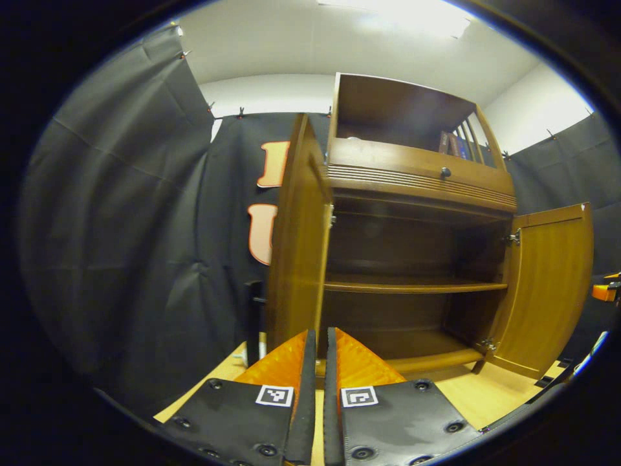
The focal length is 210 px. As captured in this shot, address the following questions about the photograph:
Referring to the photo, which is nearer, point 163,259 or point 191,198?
point 163,259

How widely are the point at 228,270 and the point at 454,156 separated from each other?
1.061 meters

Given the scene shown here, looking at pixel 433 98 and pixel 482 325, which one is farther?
pixel 433 98

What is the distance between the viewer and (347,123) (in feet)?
2.777

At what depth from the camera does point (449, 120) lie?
633 mm

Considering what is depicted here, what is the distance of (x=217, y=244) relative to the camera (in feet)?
3.097

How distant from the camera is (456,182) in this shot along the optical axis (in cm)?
40.5

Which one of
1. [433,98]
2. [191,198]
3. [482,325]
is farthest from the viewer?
[191,198]

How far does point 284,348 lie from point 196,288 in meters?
0.915

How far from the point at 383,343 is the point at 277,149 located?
43.13 inches

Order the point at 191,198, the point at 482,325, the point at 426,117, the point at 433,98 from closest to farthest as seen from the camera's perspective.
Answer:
1. the point at 482,325
2. the point at 433,98
3. the point at 426,117
4. the point at 191,198

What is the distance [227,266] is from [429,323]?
996 millimetres

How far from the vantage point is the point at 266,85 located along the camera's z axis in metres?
1.404

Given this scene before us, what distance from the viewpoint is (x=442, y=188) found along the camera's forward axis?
0.407 metres

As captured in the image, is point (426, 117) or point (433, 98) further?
point (426, 117)

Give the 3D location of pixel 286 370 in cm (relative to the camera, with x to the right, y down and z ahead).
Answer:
(-1.2, 7.5, 7.9)

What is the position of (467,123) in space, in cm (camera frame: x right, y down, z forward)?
(64.7, -53.1, 55.7)

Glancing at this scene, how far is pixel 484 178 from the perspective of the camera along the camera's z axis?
1.301 ft

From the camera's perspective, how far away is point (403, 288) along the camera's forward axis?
403 millimetres

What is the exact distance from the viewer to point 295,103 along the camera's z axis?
3.950ft

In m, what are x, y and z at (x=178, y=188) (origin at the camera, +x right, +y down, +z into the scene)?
(-0.596, -0.228, 0.775)

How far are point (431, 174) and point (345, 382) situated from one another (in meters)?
0.499

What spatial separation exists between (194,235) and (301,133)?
89.4 cm
